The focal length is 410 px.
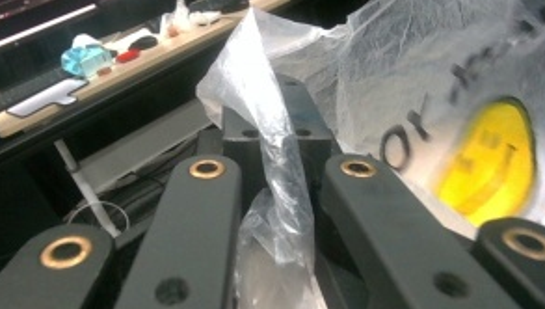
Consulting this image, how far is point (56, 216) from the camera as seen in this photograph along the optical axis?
153.5cm

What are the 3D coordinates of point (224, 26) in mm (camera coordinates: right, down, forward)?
(-152, -396, 1230)

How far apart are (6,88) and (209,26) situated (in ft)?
2.275

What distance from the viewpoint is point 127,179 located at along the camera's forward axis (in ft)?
6.471

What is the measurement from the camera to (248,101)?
101mm

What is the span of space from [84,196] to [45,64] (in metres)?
0.507

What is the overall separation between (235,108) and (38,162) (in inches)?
60.90

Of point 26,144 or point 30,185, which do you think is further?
point 30,185

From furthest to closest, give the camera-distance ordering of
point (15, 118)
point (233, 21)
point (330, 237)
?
point (233, 21) > point (15, 118) > point (330, 237)

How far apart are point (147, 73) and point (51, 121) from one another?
0.873 ft

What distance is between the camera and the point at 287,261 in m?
0.087

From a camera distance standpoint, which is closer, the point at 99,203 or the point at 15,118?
the point at 15,118

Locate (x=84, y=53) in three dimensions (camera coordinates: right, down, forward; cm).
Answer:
(-55.2, -29.7, 112.9)

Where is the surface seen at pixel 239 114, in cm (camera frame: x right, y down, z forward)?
(-0.9, -1.0, 10.2)

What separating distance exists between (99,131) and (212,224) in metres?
1.596

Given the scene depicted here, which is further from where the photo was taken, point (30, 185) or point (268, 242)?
point (30, 185)

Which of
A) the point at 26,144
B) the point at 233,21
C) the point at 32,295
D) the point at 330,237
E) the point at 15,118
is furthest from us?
the point at 233,21

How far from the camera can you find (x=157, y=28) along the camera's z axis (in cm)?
135.3

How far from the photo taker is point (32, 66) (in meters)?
1.319

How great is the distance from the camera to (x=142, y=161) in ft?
5.454

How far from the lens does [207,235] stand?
0.062m

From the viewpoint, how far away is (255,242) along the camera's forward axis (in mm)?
91

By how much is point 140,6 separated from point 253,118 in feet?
5.034
